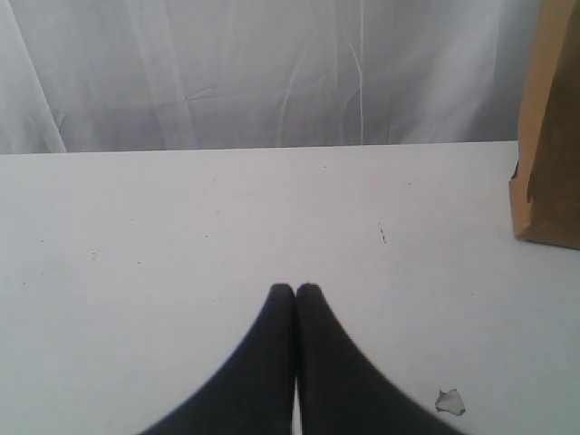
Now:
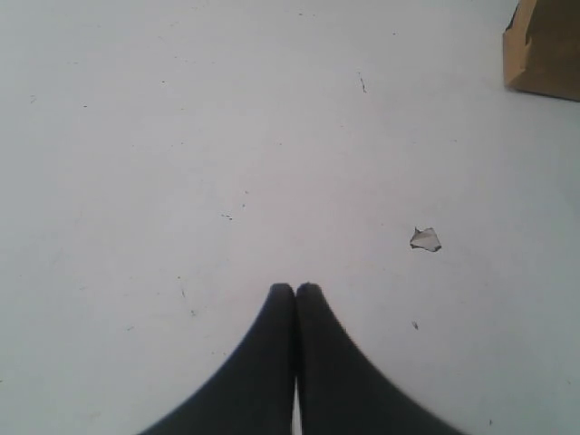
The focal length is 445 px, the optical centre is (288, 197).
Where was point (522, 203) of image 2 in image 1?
[541, 360]
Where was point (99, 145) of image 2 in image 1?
[147, 301]
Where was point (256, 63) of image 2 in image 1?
[286, 215]
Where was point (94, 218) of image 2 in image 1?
[142, 379]
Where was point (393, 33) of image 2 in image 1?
[408, 182]
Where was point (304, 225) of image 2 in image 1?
hidden
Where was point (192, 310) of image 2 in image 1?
out of view
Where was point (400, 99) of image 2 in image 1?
[417, 249]
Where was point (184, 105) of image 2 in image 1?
[222, 259]
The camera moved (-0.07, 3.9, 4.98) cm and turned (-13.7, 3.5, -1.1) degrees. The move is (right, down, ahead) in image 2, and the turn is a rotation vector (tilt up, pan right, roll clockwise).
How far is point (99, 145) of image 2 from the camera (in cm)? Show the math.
Match in image 1: (147, 301)
Lens distortion: small
Without the rotation = (147, 301) rotated by (13.7, -3.5, 1.1) degrees = (120, 191)
Disparity in y = 191 - 145 = 46 px
Pixels from centre = 191 - 197 = -6 px
Depth = (focal length · move down - pixels from centre · move ahead) / disparity = (445 · 3.9 - (-6) · 4.98) / 46 = (1735.5 - (-29.88)) / 46 = 1765.38 / 46 = 38.4 cm
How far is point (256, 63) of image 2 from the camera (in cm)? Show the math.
Match in image 1: (286, 215)
Lens distortion: small
Without the rotation = (286, 215) rotated by (13.7, -3.5, 1.1) degrees = (259, 107)
Disparity in y = 107 - 63 = 44 px
Pixels from centre = 107 - 197 = -90 px
Depth = (focal length · move down - pixels from centre · move ahead) / disparity = (445 · 3.9 - (-90) · 4.98) / 44 = (1735.5 - (-448.2)) / 44 = 2183.7 / 44 = 49.6 cm
